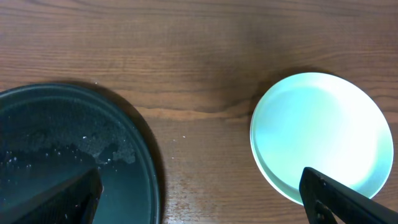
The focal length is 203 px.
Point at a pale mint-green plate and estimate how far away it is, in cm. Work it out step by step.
Position in the image: (320, 134)
Opposite edges: (251, 143), (390, 130)
Span in the image = √((390 - 251)² + (143 - 130)²) = 140 px
Real span ≈ 19.2 cm
Distance = focal length × real span / span in the image = 203 × 19.2 / 140 = 27.8 cm
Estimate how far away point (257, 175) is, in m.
0.291
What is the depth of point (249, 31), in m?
0.353
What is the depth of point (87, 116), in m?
0.314
